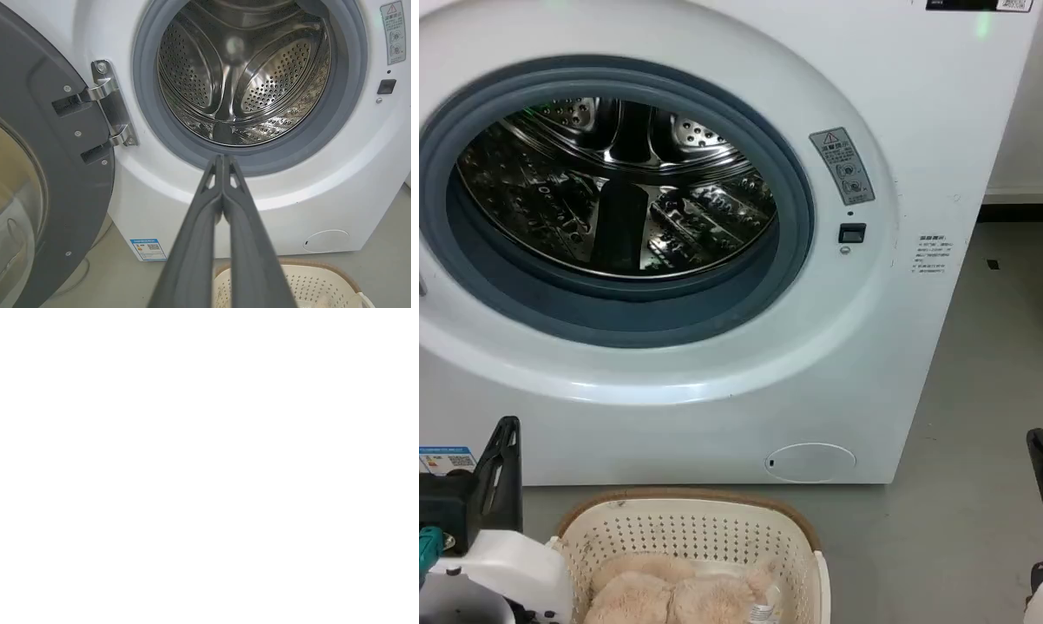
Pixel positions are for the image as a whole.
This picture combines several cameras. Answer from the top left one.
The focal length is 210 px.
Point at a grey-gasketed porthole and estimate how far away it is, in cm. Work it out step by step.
Pixel: (340, 106)
Endpoints: (135, 88), (362, 88)
Apparent size = 362 - 135 = 227 px
Real size ≈ 33.8 cm
Distance from the camera = focal length · real size / apparent size = 210 · 33.8 / 227 = 31.3 cm
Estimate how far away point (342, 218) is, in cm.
46.6
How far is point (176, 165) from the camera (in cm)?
39.8
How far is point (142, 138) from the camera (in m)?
0.362
